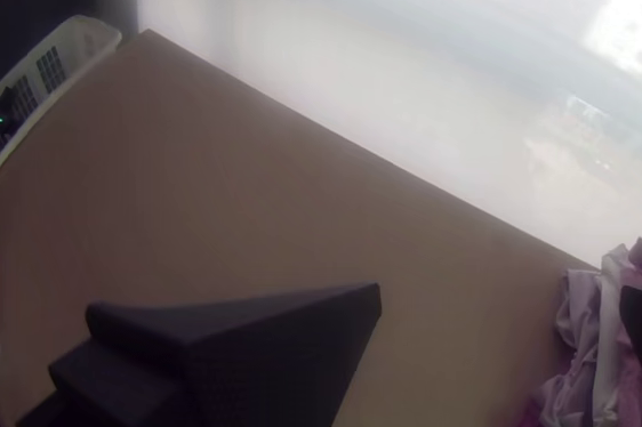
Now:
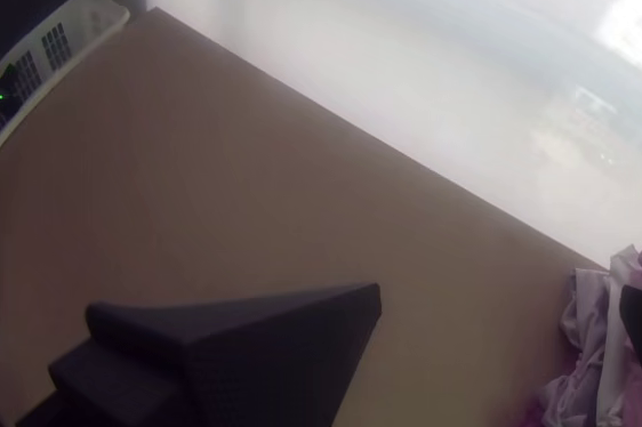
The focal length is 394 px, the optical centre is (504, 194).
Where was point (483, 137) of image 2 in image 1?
[472, 145]
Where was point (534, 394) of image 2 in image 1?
[530, 394]
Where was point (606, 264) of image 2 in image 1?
[597, 264]
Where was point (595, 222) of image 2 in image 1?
[586, 223]
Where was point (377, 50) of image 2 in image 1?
[365, 65]
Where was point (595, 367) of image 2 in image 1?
[590, 364]
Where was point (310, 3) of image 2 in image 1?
[298, 21]
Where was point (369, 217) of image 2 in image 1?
[362, 227]
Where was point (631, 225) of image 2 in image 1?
[624, 226]
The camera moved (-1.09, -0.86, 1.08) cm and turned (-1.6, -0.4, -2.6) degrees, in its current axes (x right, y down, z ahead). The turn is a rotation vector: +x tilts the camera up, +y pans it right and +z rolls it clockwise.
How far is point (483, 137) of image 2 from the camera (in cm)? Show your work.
In image 1: (472, 145)
Lens distortion: small
With the camera's turn undone = (472, 145) rotated by (1.6, 0.4, 2.6) degrees = (477, 132)
Parallax in x = 477 - 483 = -6 px, too small to triangulate
Estimated depth ≈ 67.0 cm
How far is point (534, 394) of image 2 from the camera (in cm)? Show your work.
In image 1: (530, 394)
Lens distortion: too large to triangulate
Estimated depth ≈ 44.6 cm
